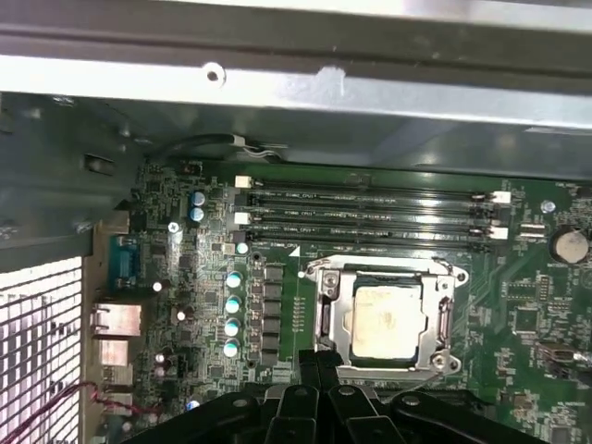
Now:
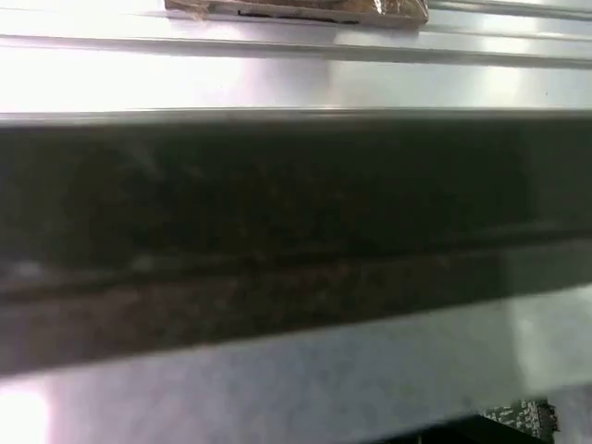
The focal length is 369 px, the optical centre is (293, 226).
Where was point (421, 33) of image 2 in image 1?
out of view
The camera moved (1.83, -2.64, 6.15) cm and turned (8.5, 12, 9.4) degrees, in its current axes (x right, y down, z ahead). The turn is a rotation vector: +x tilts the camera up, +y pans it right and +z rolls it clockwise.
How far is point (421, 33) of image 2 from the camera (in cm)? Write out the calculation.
Same point in image 1: out of view, so can't triangulate
Estimated depth ≈ 23.4 cm
